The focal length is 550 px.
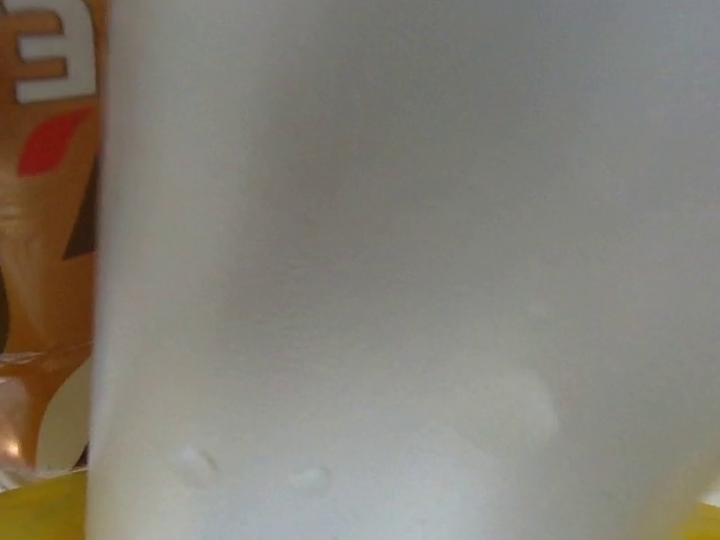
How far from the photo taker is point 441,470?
6.1 cm

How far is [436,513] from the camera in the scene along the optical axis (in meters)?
0.062

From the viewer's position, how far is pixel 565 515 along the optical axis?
6.6 centimetres

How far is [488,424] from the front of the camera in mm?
61

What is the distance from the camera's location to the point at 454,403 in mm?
61

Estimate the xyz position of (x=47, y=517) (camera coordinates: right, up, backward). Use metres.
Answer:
(-0.043, -0.034, -0.071)

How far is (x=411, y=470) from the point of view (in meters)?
0.061

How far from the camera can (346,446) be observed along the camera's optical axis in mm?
60

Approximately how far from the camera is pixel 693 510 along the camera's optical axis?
76mm

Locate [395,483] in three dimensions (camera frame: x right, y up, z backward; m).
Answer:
(0.004, -0.024, -0.061)

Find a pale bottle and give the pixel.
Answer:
(423, 276)
